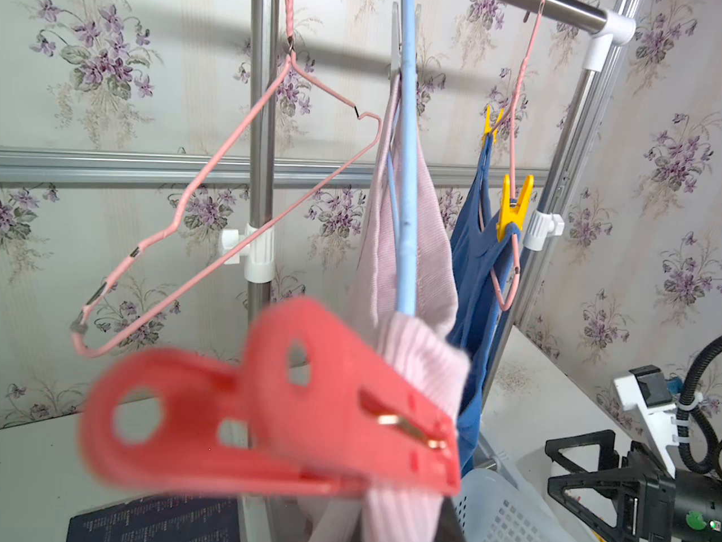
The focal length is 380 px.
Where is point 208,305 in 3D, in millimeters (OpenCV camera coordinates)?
(-257, 53, 699)

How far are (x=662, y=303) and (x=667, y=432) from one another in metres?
0.49

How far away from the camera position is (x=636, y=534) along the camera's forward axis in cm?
30.4

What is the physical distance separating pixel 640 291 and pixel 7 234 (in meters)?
1.07

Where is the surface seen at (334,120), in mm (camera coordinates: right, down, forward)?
(-41, -236, 626)

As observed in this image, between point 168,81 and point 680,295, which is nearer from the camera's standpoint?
point 168,81

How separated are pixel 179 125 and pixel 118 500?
47.5 centimetres

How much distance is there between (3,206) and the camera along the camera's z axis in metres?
0.53

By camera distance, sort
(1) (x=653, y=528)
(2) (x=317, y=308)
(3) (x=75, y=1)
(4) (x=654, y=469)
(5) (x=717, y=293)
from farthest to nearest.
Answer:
(5) (x=717, y=293) → (3) (x=75, y=1) → (4) (x=654, y=469) → (1) (x=653, y=528) → (2) (x=317, y=308)

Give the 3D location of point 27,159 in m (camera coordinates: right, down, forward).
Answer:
(-0.380, -0.123, 0.484)

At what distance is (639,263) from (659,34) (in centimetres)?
43.2

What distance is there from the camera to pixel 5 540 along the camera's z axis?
0.52 meters

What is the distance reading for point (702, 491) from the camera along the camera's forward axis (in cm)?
31.4

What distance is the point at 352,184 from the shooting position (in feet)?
2.13

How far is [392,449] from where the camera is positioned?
7.4cm

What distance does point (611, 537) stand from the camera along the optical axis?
1.074 ft

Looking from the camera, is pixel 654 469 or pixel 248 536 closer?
pixel 654 469

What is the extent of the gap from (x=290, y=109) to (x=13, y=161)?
0.33 metres

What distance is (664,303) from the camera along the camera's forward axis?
700mm

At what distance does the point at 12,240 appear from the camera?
548 millimetres

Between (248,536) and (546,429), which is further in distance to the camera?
(546,429)

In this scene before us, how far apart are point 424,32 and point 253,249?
490mm

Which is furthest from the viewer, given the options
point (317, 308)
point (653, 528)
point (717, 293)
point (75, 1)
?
point (717, 293)
